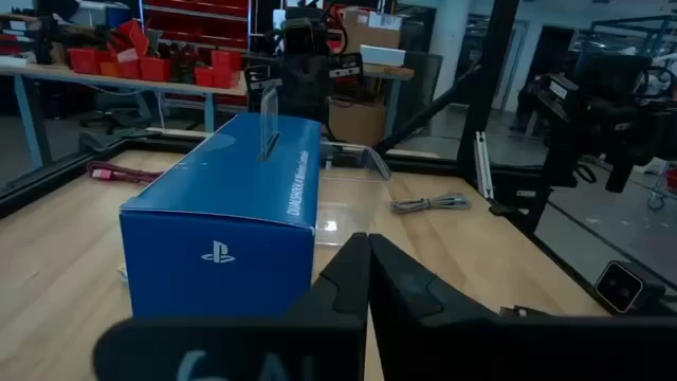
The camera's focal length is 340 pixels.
distance from camera to the blue box located at (x=229, y=221) (feet): 0.4
est. distance the blue box located at (x=229, y=221) to the point at (x=131, y=173) (feet): 1.8
range to the point at (x=220, y=41) (feet): 13.1
the point at (x=131, y=173) camera distance (feet): 1.9
the point at (x=84, y=110) depth estimate (feet): 13.3
the point at (x=589, y=233) z-depth (feet): 8.7
